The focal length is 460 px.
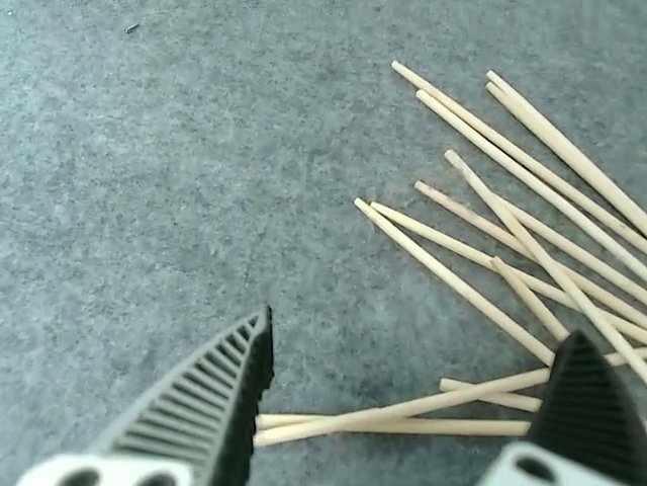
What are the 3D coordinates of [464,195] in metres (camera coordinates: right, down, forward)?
(0.073, -0.025, 0.234)

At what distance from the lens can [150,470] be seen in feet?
0.237

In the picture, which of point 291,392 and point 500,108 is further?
point 500,108

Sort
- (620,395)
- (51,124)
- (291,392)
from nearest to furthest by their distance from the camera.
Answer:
(620,395) < (291,392) < (51,124)

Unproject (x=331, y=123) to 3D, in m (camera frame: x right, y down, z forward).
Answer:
(0.005, -0.067, 0.250)

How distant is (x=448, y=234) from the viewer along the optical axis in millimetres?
226

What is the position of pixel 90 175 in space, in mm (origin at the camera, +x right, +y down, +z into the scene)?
(-116, -35, 230)

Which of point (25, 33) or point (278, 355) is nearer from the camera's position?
point (278, 355)

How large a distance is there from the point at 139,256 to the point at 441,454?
0.522 ft

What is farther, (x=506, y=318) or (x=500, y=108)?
(x=500, y=108)

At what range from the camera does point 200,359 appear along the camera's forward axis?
0.101 meters

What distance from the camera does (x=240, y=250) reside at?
21.8cm

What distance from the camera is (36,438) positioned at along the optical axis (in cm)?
18.3

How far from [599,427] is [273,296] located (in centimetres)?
14.7

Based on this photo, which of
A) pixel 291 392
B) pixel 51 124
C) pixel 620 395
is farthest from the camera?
pixel 51 124

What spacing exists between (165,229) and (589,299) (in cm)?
20.5

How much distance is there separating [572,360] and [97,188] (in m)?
0.216

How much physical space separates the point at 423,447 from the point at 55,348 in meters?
0.161

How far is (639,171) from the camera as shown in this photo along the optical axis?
0.806 feet

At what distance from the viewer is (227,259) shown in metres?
0.216

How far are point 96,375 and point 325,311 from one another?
0.101 metres

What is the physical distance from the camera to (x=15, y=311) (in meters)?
0.202

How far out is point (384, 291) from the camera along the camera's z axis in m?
0.213
